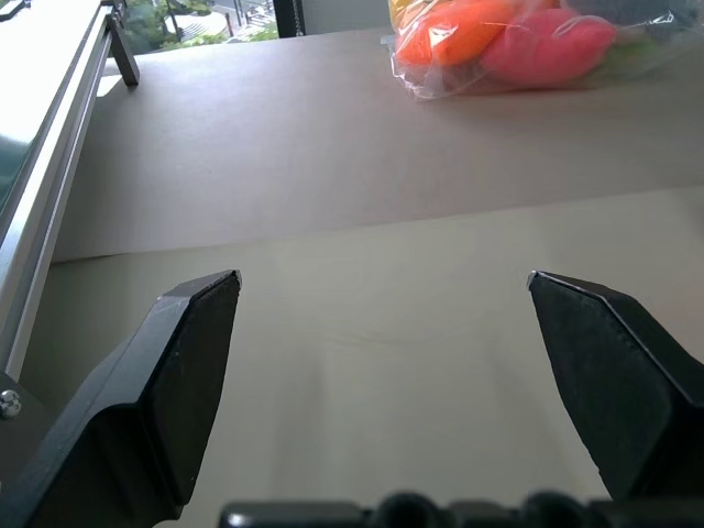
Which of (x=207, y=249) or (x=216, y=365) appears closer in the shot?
(x=216, y=365)

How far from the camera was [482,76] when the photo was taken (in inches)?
13.15

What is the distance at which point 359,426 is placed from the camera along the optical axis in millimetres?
157

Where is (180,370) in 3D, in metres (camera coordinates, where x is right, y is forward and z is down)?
(-0.027, 0.068, 0.016)

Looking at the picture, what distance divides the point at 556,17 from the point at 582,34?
25 millimetres

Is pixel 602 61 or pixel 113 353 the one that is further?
pixel 602 61

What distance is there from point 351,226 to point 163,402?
0.641 ft

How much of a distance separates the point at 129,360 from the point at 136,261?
0.19 m

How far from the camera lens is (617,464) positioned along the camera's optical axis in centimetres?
7.0

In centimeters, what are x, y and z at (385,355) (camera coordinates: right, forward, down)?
(1.4, 17.8, 3.6)

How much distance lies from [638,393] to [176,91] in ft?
1.44

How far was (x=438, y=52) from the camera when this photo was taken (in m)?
0.33

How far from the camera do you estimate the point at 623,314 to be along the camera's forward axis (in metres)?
0.07

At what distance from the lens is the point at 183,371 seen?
0.227 feet

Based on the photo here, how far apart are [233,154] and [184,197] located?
0.06 metres

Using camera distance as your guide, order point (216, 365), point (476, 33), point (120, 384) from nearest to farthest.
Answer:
point (120, 384), point (216, 365), point (476, 33)

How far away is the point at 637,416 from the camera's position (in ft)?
0.22

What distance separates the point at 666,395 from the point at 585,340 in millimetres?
20

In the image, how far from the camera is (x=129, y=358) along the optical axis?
6.5 cm

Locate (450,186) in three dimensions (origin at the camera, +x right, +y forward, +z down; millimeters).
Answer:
(63, 273, -51)

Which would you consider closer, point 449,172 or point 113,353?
point 113,353

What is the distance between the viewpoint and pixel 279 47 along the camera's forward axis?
472mm

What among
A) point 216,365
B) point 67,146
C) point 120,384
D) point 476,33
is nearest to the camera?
point 120,384
